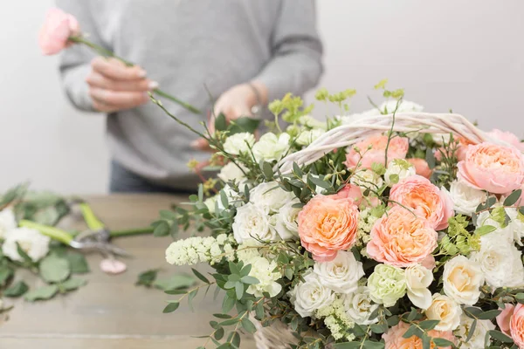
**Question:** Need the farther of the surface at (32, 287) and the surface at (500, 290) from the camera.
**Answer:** The surface at (32, 287)

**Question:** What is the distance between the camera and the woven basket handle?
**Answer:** 83.1 centimetres

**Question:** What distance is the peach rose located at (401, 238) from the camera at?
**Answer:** 77.1 centimetres

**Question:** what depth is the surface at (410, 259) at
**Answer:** 76.7 centimetres

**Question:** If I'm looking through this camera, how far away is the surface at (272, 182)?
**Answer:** 83.3 centimetres

